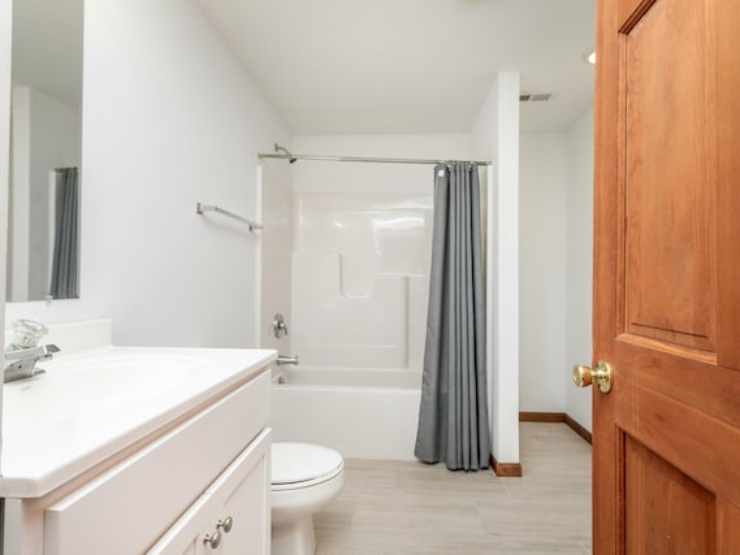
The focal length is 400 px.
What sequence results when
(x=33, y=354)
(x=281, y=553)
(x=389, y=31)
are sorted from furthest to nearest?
(x=389, y=31) > (x=281, y=553) > (x=33, y=354)

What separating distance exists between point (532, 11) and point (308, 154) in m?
2.02

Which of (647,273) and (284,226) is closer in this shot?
(647,273)

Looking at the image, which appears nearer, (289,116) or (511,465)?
(511,465)

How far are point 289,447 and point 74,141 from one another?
1316 mm

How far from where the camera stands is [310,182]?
3410mm

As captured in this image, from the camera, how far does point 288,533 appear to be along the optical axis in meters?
1.51

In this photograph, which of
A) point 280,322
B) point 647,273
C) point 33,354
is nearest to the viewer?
point 647,273

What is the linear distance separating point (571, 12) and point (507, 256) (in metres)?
1.19

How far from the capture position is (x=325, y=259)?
3.33m

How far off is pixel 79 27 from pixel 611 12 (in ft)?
4.54

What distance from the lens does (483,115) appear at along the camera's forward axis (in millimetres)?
2724

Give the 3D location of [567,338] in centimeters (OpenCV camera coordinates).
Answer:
(153, 47, 307)

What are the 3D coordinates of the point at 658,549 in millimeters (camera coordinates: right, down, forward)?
(494, 464, 673)

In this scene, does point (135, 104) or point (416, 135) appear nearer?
point (135, 104)

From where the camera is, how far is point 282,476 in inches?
56.9

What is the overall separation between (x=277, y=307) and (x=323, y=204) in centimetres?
99

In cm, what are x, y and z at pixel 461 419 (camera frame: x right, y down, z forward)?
(53, 83, 234)

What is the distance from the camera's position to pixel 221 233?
2.04 meters

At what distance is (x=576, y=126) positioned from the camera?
294cm

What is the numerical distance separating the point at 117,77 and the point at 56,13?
0.21m

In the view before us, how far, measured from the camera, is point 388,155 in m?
3.34

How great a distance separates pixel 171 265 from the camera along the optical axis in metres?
1.61
